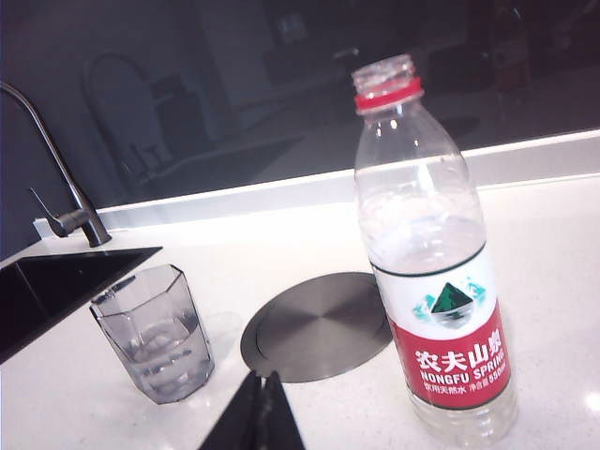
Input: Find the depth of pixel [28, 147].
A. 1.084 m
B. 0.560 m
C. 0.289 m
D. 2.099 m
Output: A.
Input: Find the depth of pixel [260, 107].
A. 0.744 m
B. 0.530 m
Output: A.
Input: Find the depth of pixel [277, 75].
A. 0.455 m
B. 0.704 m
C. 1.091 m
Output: B.
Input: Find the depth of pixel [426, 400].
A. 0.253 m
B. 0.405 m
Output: A.
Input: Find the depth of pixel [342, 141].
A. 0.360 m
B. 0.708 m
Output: B.
